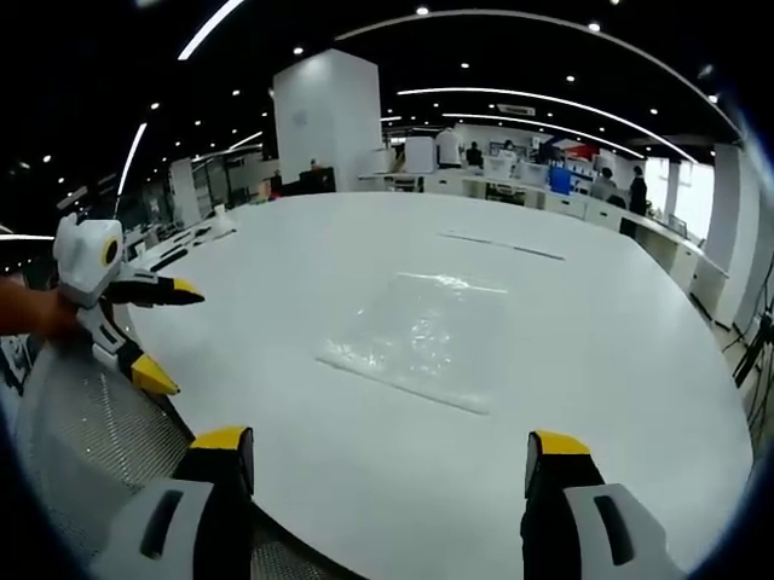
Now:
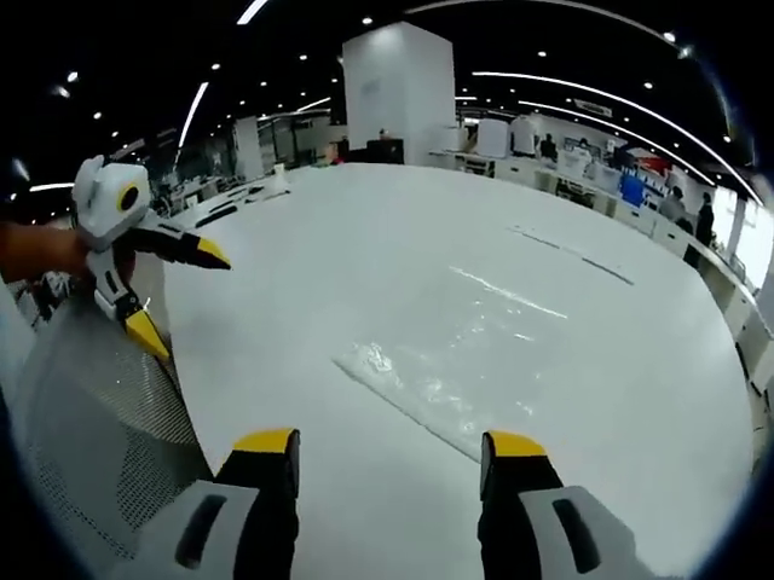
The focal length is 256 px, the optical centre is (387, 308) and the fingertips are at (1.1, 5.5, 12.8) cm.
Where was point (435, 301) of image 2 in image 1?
[391, 300]
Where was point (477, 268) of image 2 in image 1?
[420, 269]
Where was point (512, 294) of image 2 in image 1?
[455, 285]
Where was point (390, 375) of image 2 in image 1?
[368, 360]
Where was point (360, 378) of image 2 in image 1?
[346, 367]
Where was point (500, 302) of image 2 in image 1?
[445, 293]
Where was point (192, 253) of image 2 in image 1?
[169, 294]
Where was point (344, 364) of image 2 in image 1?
[327, 359]
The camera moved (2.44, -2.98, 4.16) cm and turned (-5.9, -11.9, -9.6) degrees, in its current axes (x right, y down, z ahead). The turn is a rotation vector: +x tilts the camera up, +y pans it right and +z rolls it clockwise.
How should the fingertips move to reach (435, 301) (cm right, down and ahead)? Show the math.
In image 1: (391, 300)
Lens distortion: small
Without the rotation = (391, 300) rotated by (5.9, 11.9, 9.6) degrees = (449, 278)
Disparity in y = 278 - 301 = -23 px
Pixels from centre = 278 - 308 = -30 px
Depth = (focal length × move down - pixels from centre × move ahead) / disparity = (256 × (-2.98) - (-30) × 4.16) / (-23) = (-762.88 - (-124.8)) / (-23) = -638.08 / (-23) = 27.7 cm
Right of the camera = (x - centre x) × depth / focal length = (435 - 387) × 27.7 / 256 = 5.2 cm
Down from the camera = (y - centre y) × depth / focal length = (301 - 308) × 27.7 / 256 = -0.8 cm
Offset = (right, down, depth) - fingertips = (5.2, -0.8, 27.7) - (1.1, 5.5, 12.8) = (4.1, -6.3, 14.9) cm
If I closed now, would that point be between the fingertips? no
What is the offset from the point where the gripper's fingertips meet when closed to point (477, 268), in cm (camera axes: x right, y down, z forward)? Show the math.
In image 1: (420, 269)
Lens distortion: too large to triangulate
Estimated depth ≈ 33.9 cm
Right of the camera ≈ 12.4 cm
Down from the camera ≈ -5.6 cm
Offset = (right, down, depth) - fingertips = (12.4, -5.6, 33.9) - (1.1, 5.5, 12.8) = (11.3, -11.1, 21.1) cm
If I closed now, would that point be between the fingertips? no
